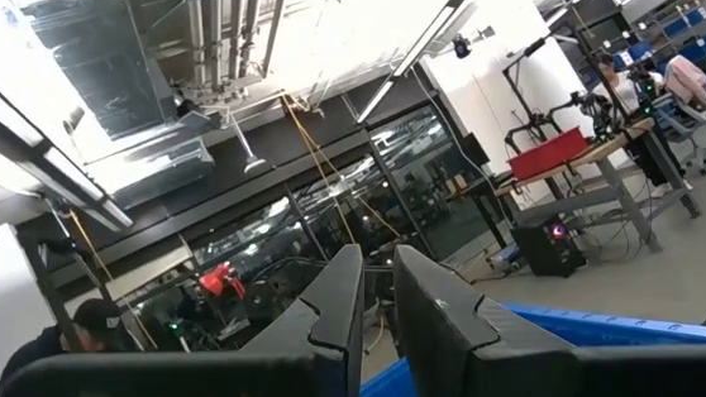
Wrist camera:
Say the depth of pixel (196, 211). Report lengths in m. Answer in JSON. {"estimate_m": 5.25}
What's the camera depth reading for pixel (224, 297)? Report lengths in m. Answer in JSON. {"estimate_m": 2.22}
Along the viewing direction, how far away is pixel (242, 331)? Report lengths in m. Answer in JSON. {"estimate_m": 3.05}
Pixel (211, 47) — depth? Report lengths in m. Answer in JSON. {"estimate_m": 3.36}
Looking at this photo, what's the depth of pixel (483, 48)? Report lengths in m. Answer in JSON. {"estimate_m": 4.93}
